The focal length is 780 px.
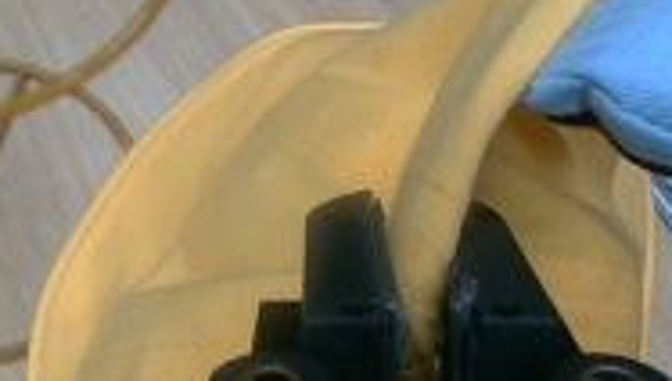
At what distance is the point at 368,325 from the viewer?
77 mm

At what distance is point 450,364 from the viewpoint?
0.081 m

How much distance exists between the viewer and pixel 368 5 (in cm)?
48.3

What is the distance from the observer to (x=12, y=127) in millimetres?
384

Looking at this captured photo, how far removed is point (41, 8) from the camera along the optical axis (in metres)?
0.423

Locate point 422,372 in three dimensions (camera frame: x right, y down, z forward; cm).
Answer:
(1.0, 2.1, 8.9)

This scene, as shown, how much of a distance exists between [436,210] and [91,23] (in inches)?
14.68

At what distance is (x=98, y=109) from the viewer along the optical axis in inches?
15.66

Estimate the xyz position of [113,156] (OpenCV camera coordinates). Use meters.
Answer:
(-0.112, -0.017, 0.390)

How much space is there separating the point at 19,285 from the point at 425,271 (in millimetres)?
298

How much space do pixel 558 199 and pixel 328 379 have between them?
91 mm

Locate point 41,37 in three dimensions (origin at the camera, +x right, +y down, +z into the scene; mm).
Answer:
(-156, -81, 414)

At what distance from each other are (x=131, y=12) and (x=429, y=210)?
0.376 m

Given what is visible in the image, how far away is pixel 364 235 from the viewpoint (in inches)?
3.78

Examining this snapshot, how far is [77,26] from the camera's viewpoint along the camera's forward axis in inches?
16.64

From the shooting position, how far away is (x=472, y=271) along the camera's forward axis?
8.9 centimetres
